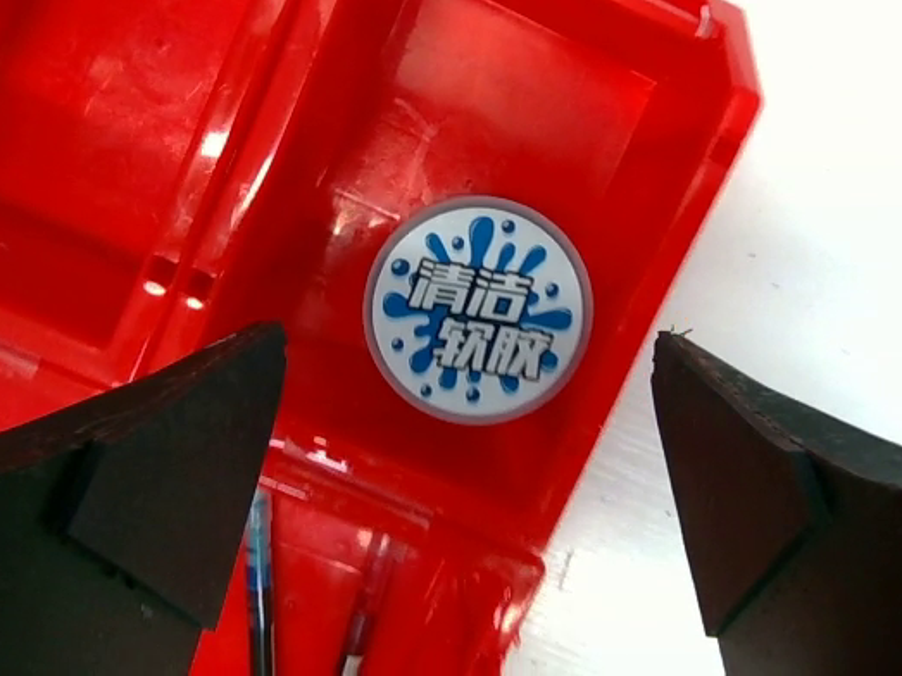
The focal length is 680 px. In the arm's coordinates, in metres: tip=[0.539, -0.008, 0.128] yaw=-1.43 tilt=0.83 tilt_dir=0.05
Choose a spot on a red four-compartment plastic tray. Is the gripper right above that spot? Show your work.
Red four-compartment plastic tray: at (228, 59)
Going straight down, the gripper lands at: (457, 322)
Offset right in the image ≈ -0.057 m
Offset up in the image ≈ 0.068 m
Image right, in the arm's axes = (cos(yaw), sin(yaw)) = (cos(-1.43), sin(-1.43)) = (0.140, -0.990)
Image up, in the arm's axes = (-sin(yaw), cos(yaw)) = (0.990, 0.140)
Move = offset right · image right + offset up · image up = -0.057 · (0.140, -0.990) + 0.068 · (0.990, 0.140) = (0.059, 0.066) m
Target = tip + move = (0.539, -0.008) + (0.059, 0.066) = (0.598, 0.058) m
Length of the move = √(0.059² + 0.066²) = 0.089 m
Lined up (within 0.02 m)? 0.089 ≥ 0.02, so no
